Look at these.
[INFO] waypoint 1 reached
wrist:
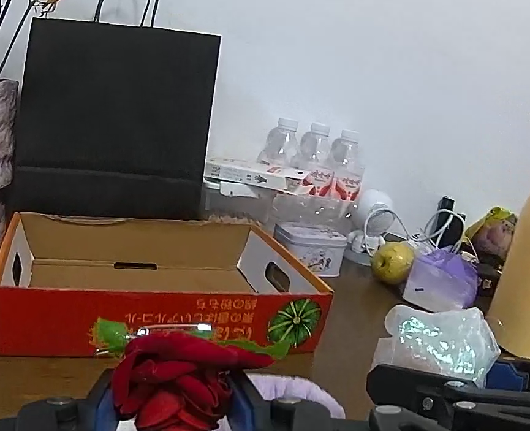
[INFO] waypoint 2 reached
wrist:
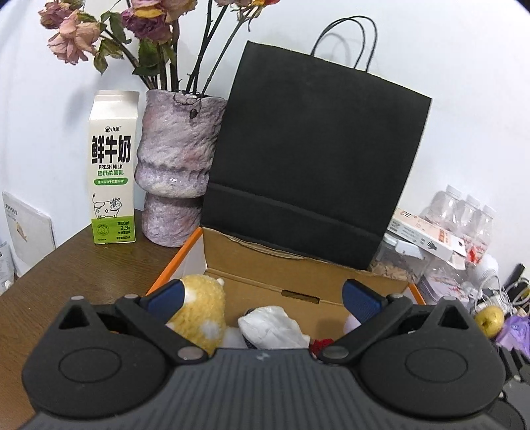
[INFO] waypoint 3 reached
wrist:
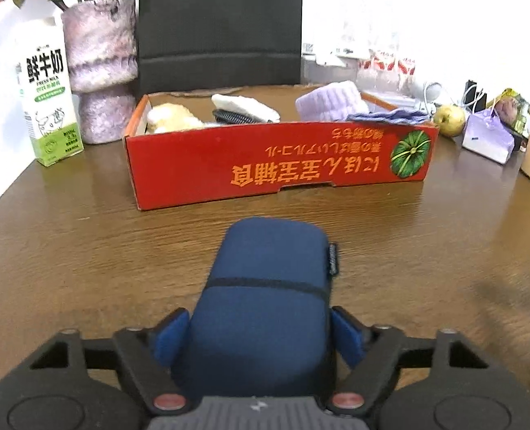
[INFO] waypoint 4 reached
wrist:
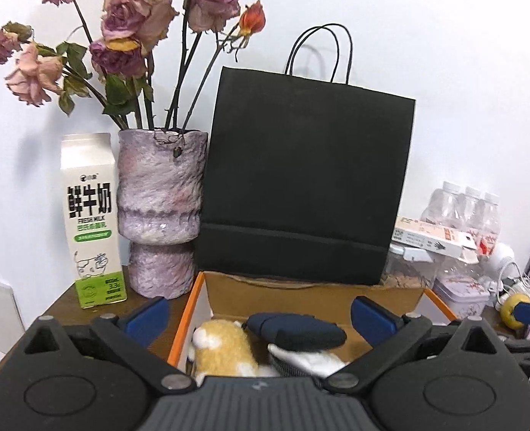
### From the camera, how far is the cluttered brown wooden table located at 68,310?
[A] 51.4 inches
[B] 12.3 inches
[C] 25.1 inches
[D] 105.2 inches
[B] 12.3 inches

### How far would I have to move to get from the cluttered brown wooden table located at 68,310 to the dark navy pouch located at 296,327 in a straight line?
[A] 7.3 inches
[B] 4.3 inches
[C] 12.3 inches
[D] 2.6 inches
[C] 12.3 inches

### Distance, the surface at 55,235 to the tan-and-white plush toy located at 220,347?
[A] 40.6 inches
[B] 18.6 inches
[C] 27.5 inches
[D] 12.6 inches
[B] 18.6 inches

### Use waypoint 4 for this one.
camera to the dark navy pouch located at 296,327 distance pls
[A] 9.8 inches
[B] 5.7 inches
[A] 9.8 inches

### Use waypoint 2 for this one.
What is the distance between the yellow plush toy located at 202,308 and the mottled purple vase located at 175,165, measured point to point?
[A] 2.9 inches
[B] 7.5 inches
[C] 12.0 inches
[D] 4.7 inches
[B] 7.5 inches

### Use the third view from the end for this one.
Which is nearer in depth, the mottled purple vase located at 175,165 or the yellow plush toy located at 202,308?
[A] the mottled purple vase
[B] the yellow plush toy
[B] the yellow plush toy

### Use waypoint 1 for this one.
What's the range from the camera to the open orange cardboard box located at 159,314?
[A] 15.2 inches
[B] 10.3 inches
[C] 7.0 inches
[A] 15.2 inches

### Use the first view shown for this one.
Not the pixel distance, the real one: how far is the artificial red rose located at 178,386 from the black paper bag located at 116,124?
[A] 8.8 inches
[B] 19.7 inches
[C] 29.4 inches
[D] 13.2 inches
[B] 19.7 inches

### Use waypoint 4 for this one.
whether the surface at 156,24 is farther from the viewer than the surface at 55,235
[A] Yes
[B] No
[B] No

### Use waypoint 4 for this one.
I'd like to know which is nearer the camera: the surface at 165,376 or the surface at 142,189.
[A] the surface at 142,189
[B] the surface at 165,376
[B] the surface at 165,376

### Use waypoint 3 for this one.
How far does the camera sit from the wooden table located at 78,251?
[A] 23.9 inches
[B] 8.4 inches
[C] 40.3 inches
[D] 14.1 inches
[B] 8.4 inches

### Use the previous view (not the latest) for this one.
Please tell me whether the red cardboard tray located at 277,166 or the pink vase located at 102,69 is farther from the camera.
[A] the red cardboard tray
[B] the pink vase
[B] the pink vase

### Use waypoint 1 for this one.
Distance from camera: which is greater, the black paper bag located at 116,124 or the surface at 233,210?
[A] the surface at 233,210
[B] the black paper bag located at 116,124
[A] the surface at 233,210

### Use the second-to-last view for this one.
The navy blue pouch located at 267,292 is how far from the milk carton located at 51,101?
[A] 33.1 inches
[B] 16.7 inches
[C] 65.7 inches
[B] 16.7 inches

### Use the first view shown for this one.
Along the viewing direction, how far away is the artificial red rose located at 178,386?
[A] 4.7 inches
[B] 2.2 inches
[A] 4.7 inches

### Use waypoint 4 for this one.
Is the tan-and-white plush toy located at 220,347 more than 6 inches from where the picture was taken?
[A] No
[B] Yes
[B] Yes

